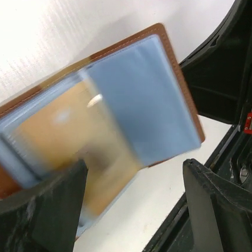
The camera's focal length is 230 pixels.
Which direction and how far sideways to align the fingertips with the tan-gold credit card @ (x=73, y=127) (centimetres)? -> Left: 4.0cm.
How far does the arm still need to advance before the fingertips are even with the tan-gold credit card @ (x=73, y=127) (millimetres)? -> About 17mm.
